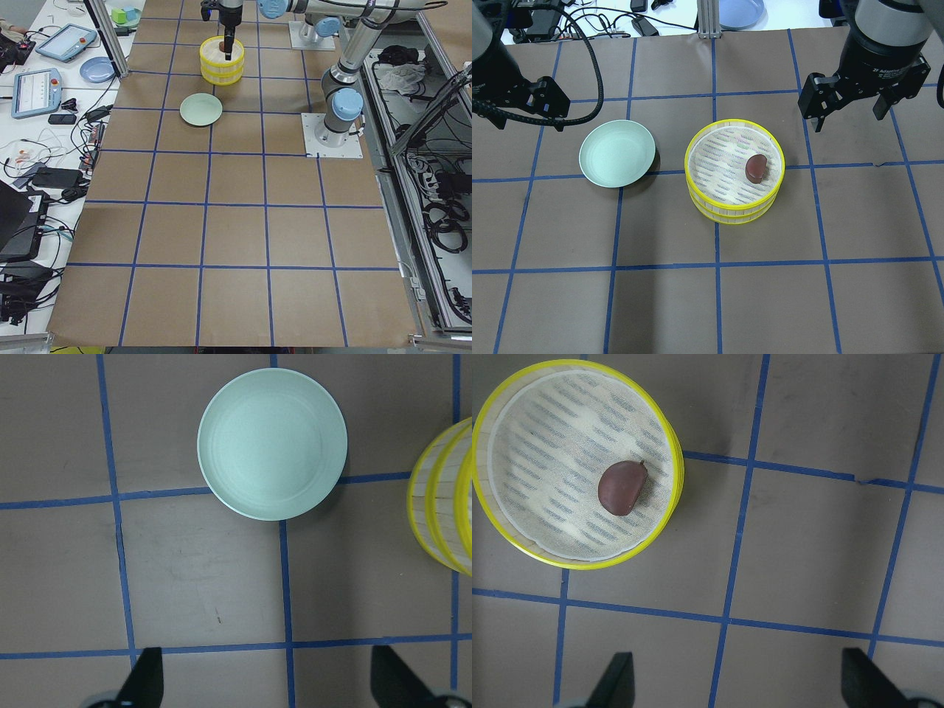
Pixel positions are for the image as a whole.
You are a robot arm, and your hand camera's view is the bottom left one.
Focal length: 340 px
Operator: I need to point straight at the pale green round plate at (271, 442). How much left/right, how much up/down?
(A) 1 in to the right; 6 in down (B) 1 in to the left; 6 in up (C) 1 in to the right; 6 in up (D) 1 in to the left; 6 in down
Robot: C
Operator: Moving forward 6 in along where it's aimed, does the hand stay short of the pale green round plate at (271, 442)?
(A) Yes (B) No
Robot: A
